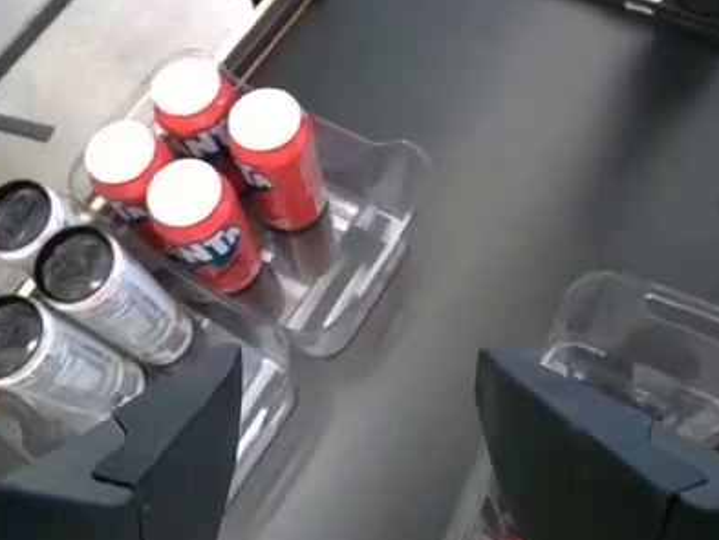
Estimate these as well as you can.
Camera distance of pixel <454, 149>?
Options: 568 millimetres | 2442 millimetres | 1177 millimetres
568 millimetres
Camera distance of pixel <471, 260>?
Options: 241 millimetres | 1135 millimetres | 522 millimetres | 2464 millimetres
522 millimetres
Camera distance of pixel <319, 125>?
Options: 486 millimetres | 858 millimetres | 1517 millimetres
486 millimetres
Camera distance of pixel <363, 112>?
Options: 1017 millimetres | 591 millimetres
591 millimetres
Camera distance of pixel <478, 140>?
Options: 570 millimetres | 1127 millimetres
570 millimetres
